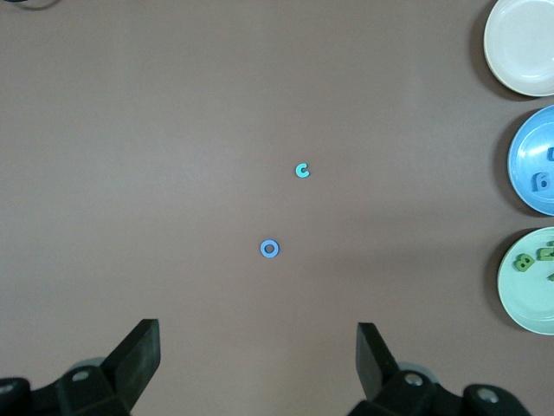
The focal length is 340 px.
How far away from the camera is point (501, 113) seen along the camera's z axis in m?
0.600

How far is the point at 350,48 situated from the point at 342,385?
62.3 cm

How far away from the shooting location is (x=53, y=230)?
62.2cm

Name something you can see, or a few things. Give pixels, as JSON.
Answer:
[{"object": "blue ring-shaped letter", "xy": [270, 249]}]

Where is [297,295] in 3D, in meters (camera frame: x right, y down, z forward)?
(0.033, 0.156, 0.627)

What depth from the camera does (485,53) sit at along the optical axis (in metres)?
0.581

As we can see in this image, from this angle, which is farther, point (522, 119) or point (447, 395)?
point (522, 119)

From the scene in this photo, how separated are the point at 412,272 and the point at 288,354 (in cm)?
28.0

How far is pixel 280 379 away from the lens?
0.638m

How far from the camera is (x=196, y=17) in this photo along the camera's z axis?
1.946ft

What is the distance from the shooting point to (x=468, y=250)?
61.8cm

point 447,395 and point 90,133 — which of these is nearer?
point 447,395

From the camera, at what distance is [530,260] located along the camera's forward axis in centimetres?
60.7

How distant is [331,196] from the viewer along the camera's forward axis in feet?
2.013

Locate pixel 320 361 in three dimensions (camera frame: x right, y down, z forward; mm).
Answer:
(78, 285, 635)

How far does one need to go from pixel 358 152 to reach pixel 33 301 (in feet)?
2.204

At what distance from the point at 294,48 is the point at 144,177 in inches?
14.02
